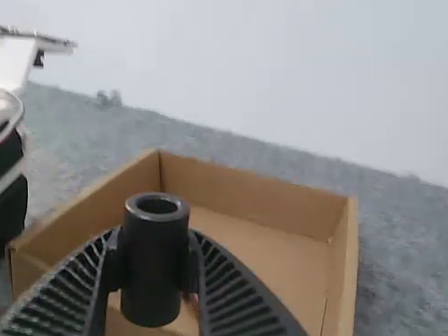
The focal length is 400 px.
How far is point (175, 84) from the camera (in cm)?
49.5
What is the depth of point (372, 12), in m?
0.371
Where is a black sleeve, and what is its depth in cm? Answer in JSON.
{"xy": [154, 299], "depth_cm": 11.4}
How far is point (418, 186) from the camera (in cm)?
38.2
